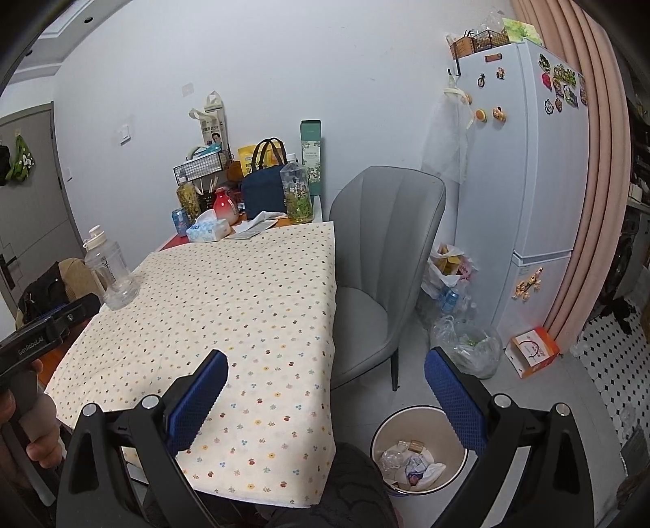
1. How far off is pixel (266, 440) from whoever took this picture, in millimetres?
247 mm
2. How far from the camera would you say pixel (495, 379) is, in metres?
0.937 m
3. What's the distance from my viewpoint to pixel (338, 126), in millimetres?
1005 mm
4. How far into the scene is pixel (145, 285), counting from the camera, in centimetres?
60.4 cm
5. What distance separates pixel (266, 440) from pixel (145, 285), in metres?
0.611 m
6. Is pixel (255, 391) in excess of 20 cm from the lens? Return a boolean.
True
